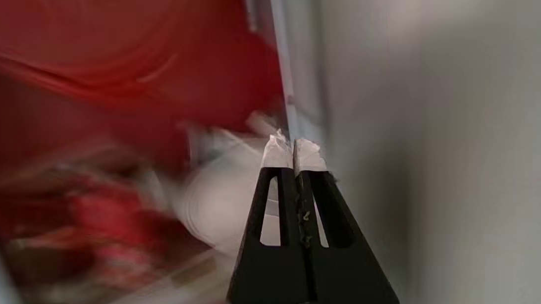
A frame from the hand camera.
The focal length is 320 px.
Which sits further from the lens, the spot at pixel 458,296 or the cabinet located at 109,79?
cabinet located at 109,79

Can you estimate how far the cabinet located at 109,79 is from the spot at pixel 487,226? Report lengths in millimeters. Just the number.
614

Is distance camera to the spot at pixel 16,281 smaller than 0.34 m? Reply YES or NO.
NO

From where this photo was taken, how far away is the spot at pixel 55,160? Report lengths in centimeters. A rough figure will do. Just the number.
55

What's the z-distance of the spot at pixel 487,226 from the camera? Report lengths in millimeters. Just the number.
411

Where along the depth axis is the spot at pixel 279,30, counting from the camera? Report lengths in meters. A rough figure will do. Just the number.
0.65

